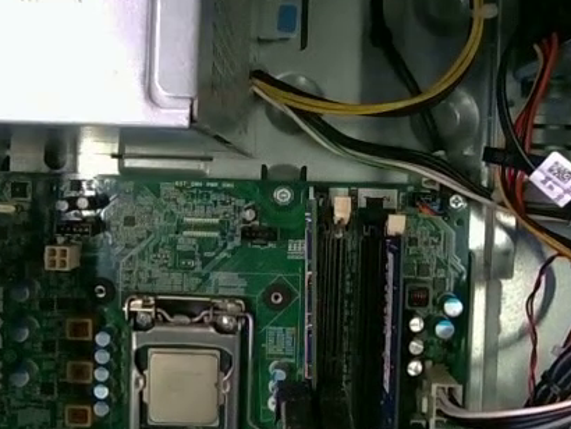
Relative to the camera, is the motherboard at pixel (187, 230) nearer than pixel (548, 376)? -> Nope.
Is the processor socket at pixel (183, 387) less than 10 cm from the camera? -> Nope.
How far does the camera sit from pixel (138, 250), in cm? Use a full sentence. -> Pixel (138, 250) has a depth from the camera of 23.4 cm.
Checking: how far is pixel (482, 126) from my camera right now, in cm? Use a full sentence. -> The estimated depth of pixel (482, 126) from the camera is 23.7 cm.
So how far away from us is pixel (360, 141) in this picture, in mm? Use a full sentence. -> The z-distance from the camera to pixel (360, 141) is 230 mm.
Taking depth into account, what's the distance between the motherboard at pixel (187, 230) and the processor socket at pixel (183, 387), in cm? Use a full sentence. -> From the motherboard at pixel (187, 230) to the processor socket at pixel (183, 387) it is 6.5 cm.
